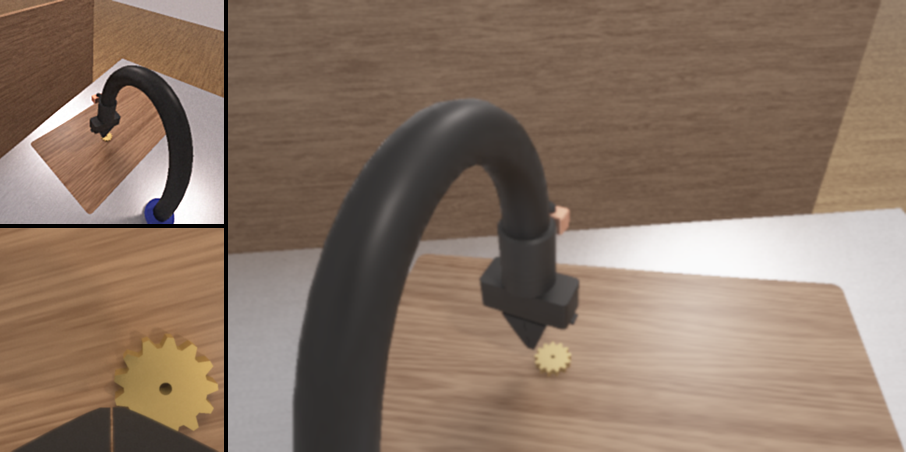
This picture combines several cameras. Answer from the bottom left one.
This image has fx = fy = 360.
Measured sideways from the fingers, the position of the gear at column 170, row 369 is 26 mm right.
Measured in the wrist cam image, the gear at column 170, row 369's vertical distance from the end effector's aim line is 16 mm up.
